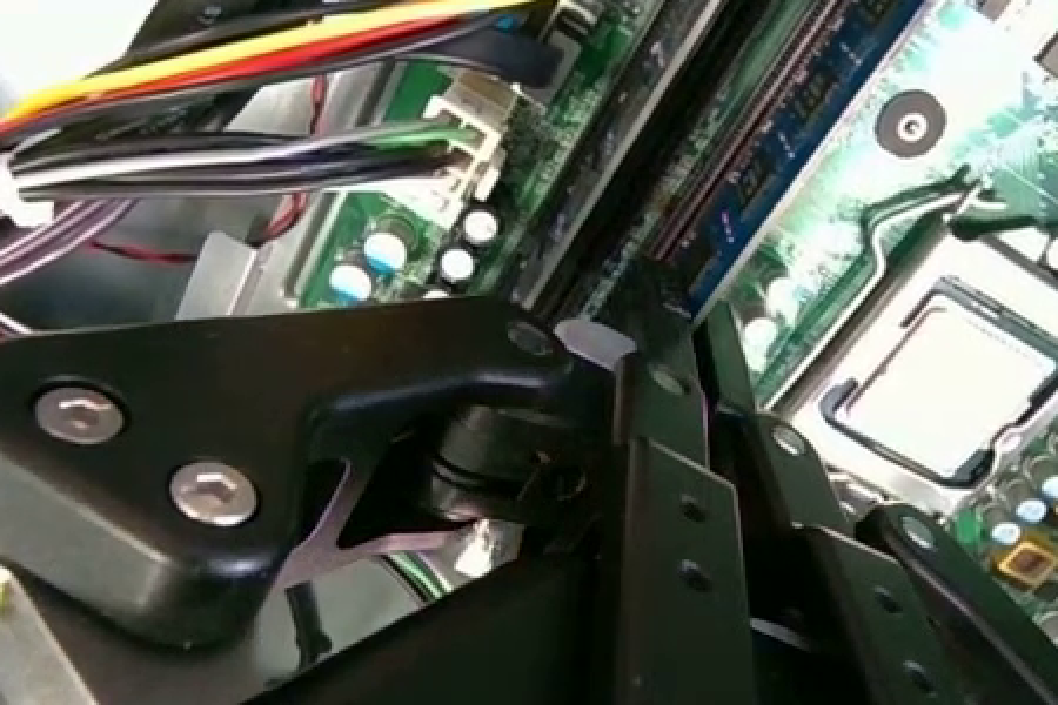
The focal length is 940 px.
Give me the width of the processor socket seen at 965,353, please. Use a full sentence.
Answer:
A grasp on the processor socket seen at 965,353 requires a jaw opening of about 5.5 centimetres.
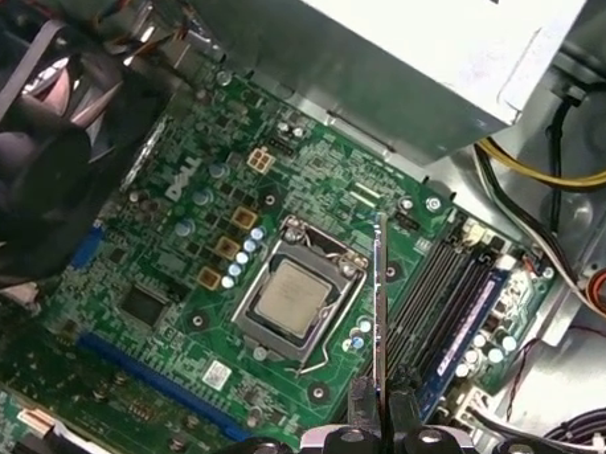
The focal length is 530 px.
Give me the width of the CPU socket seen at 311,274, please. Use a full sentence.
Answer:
A grasp on the CPU socket seen at 311,274 requires a jaw opening of about 4.7 centimetres.
